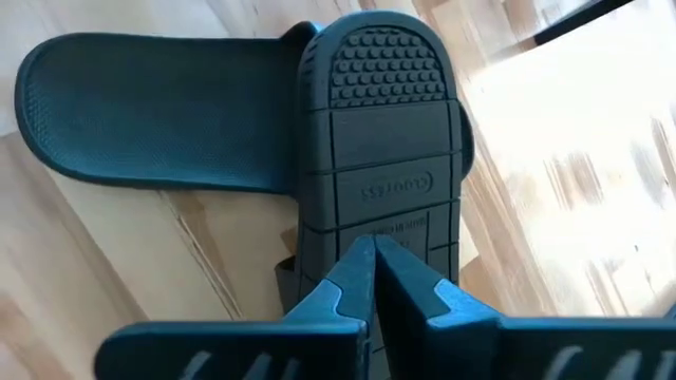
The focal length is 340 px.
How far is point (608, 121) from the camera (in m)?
0.34
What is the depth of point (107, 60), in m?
0.17
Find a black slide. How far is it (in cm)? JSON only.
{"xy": [151, 111], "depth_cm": 17.8}
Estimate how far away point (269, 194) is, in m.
0.22
